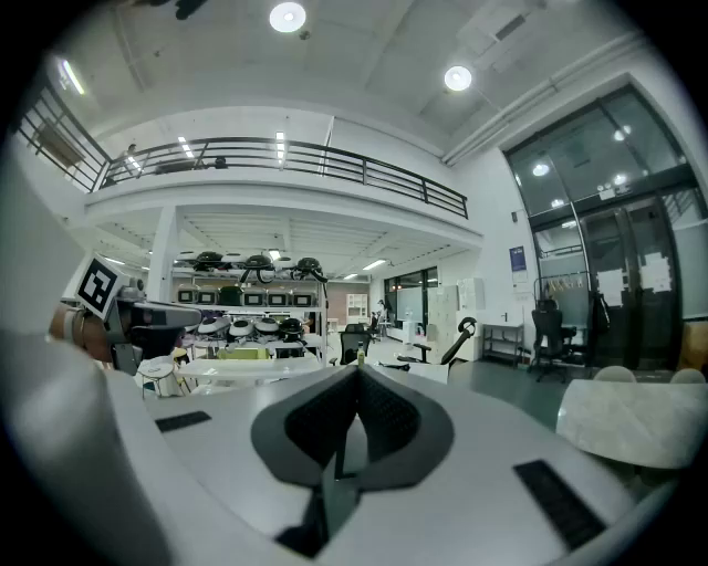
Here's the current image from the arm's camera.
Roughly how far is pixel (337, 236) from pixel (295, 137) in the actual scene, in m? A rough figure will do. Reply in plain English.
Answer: 2.1 metres or so.
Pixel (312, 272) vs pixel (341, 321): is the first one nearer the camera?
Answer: Yes.
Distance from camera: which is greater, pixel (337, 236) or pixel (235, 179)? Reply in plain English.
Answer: That would be pixel (337, 236).
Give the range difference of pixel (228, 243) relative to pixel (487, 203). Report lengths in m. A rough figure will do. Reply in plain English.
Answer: 0.4 metres farther.
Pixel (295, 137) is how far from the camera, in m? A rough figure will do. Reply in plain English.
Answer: 2.3 metres, roughly.
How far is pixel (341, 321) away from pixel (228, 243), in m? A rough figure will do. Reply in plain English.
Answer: I get 4.6 metres.
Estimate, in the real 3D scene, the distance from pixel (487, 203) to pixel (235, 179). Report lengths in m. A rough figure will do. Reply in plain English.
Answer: Roughly 4.5 metres in a straight line.
